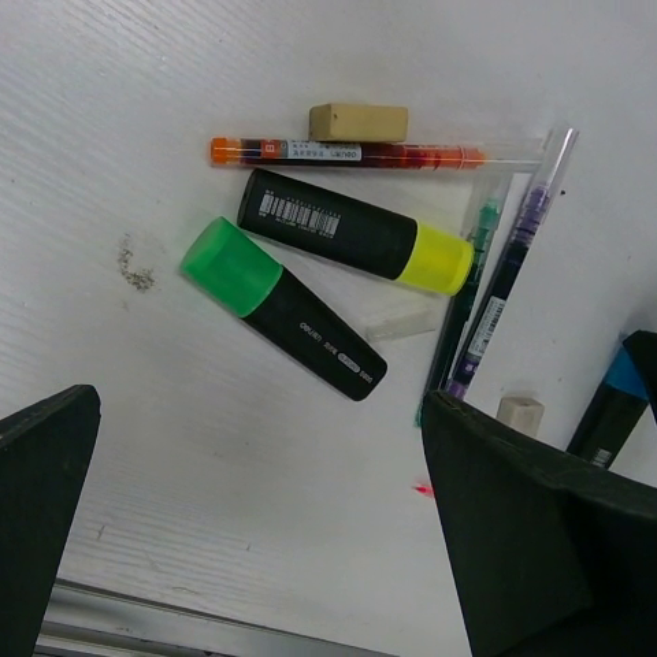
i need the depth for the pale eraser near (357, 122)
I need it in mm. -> 196 mm.
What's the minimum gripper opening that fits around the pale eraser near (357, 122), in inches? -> 0.5 in.
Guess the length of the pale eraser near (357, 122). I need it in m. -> 0.037 m.
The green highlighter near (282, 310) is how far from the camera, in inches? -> 8.4 in.
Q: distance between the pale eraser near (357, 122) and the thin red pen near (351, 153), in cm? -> 1.4 cm.
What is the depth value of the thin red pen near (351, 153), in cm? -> 20.7 cm.
